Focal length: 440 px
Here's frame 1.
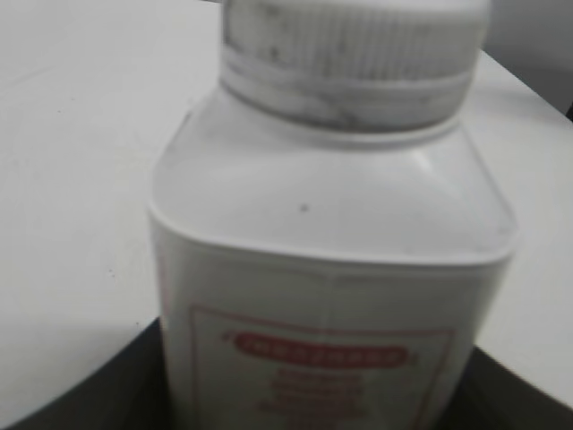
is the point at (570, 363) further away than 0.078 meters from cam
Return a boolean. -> true
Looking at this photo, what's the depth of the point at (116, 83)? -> roughly 0.321 meters
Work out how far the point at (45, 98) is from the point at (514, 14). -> roughly 0.573 meters
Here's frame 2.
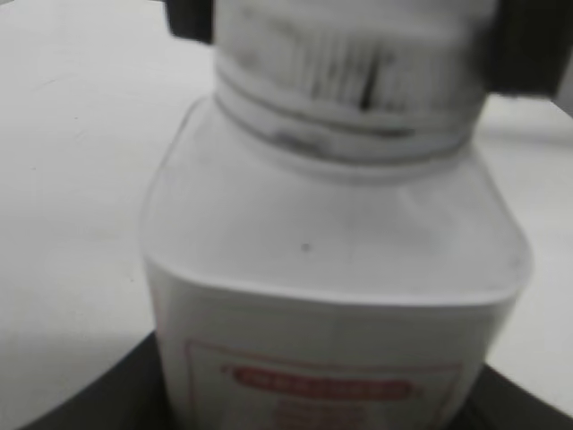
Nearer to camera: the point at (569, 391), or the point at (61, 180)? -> the point at (569, 391)
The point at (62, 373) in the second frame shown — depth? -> roughly 0.137 meters
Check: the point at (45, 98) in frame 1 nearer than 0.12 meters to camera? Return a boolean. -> false
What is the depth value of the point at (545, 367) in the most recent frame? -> roughly 0.168 meters
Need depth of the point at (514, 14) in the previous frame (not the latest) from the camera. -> roughly 0.586 meters
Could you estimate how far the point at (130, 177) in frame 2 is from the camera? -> roughly 0.235 meters
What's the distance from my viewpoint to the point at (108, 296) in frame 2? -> roughly 0.165 meters
